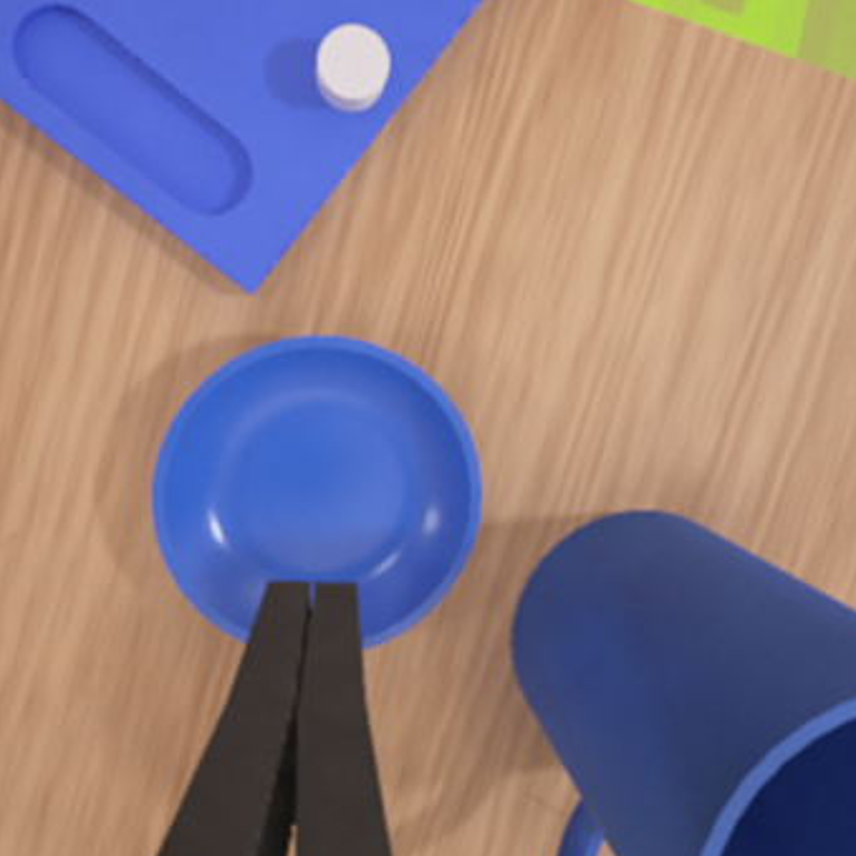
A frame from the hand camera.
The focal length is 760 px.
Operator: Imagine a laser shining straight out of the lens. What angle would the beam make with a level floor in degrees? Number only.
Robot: 77
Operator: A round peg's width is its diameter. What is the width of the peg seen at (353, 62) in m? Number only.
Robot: 0.017
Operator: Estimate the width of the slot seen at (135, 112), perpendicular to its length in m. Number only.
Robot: 0.022
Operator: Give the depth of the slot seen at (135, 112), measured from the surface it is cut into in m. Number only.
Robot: 0.005
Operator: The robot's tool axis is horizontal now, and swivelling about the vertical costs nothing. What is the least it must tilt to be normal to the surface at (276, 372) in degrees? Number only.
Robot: 46
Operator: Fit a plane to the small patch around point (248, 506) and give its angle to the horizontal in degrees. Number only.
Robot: 0
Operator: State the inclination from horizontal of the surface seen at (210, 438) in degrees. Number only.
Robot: 38
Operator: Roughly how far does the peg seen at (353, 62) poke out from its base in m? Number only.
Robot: 0.012
